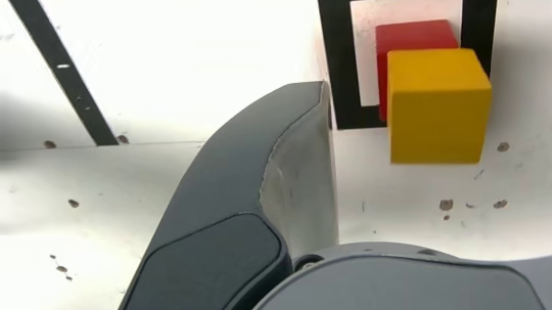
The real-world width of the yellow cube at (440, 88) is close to 4.1cm.
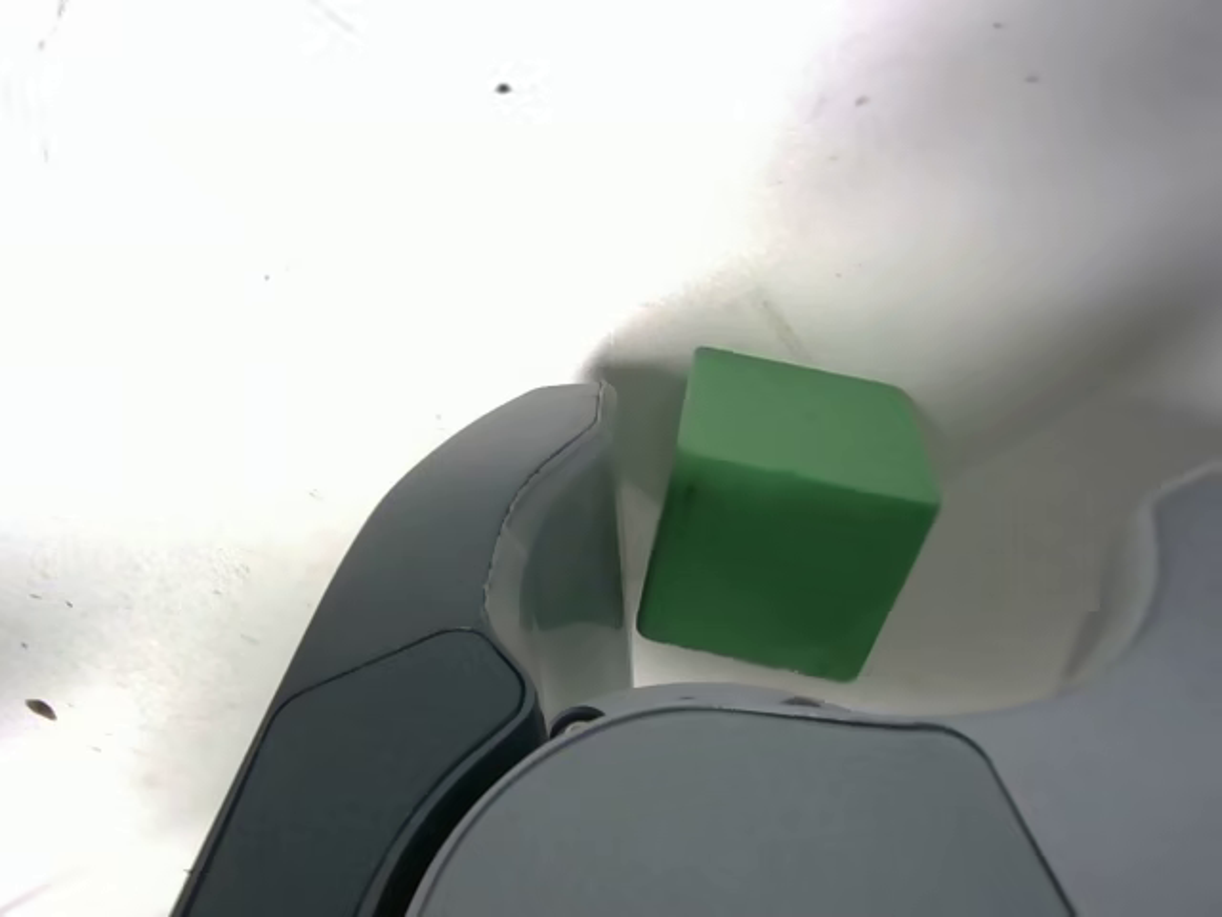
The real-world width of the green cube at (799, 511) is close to 3.9cm.
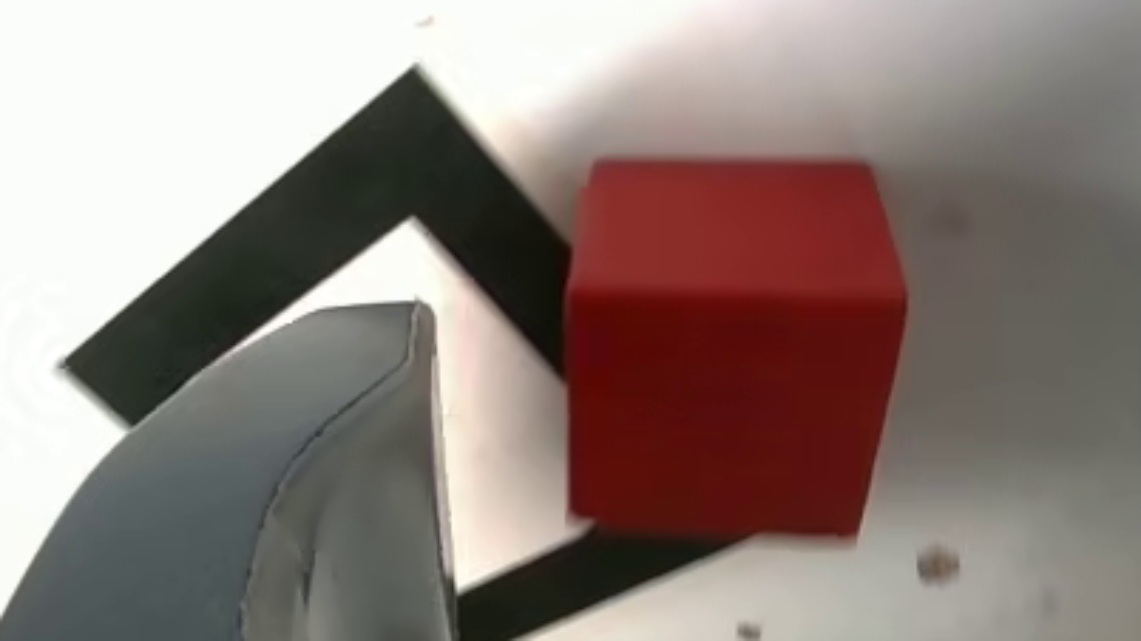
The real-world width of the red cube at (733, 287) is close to 4.0cm.
